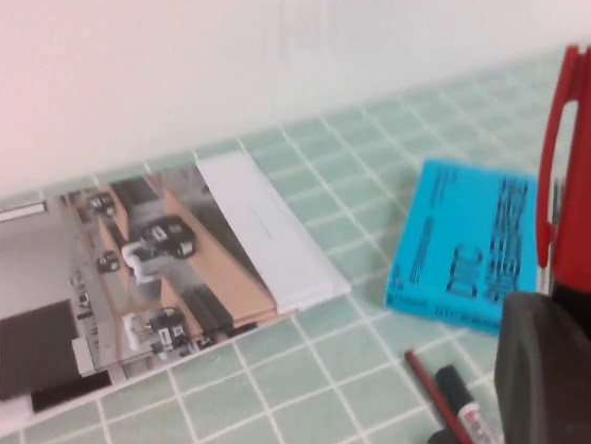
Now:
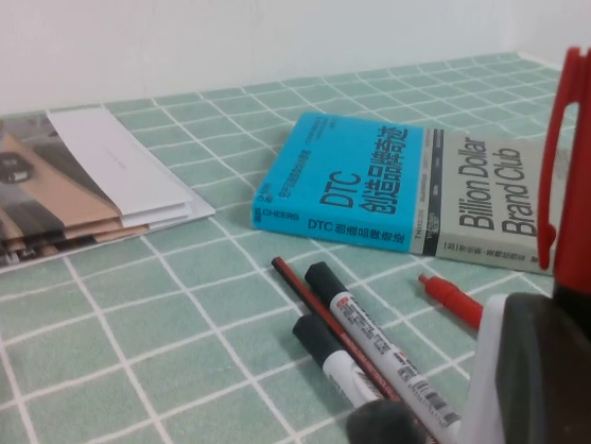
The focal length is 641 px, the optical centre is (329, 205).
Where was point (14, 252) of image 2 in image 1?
[195, 342]
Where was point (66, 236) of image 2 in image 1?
[234, 326]
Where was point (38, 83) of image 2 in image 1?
[185, 126]
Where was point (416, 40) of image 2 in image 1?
[538, 38]
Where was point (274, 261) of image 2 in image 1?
[406, 355]
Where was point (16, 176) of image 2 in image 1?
[183, 249]
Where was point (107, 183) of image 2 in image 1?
[259, 260]
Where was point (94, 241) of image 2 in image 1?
[256, 326]
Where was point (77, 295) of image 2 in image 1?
[249, 390]
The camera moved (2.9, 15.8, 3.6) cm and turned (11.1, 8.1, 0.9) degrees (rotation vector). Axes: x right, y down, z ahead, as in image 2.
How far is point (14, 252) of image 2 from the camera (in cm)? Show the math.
Match in image 1: (195, 342)
Lens distortion: small
Without the rotation = (195, 342) rotated by (-11.1, -8.1, -0.9) degrees = (88, 492)
Shift in y = 492 - 252 = 240 px
Pixels from centre = 492 - 205 = 287 px
Depth = (focal length * move down - pixels from centre * move ahead) / shift = (641 * 15.8 - 287 * 3.6) / 240 = (10127.8 - 1033.2) / 240 = 9094.6 / 240 = 37.9 cm
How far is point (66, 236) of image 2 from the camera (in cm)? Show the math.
Match in image 1: (234, 326)
Lens distortion: small
Without the rotation = (234, 326) rotated by (-11.1, -8.1, -0.9) degrees = (133, 470)
Shift in y = 470 - 236 = 234 px
Pixels from centre = 470 - 205 = 265 px
Depth = (focal length * move down - pixels from centre * move ahead) / shift = (641 * 15.8 - 265 * 3.6) / 234 = (10127.8 - 954) / 234 = 9173.8 / 234 = 39.2 cm
